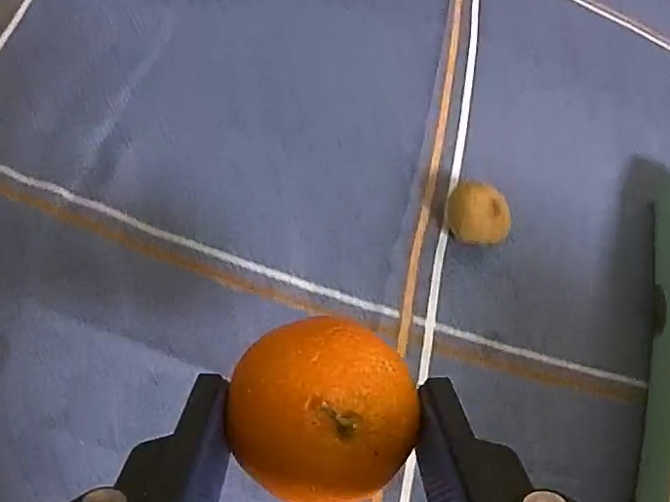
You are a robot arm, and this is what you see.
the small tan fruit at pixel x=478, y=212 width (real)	2.5 cm.
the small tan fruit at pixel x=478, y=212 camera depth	21.4 cm.
